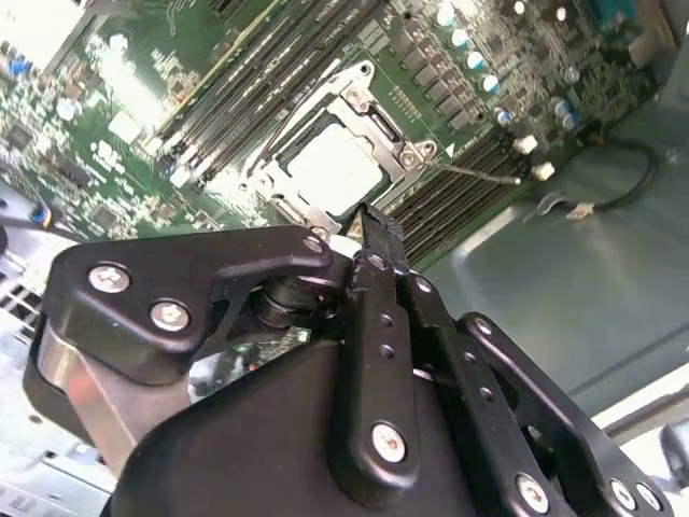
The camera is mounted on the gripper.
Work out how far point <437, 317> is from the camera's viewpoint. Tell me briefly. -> Estimated at 11.7 cm.
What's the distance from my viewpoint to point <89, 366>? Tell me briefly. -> Roughly 6.9 cm.
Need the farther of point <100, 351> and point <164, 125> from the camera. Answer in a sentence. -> That's point <164, 125>.
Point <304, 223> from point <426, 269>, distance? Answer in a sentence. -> It comes to 8.8 cm.
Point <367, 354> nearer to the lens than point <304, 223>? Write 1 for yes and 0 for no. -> 1
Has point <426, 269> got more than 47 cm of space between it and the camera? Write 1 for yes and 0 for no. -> 0
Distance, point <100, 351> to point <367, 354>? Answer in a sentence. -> I get 4.6 cm.
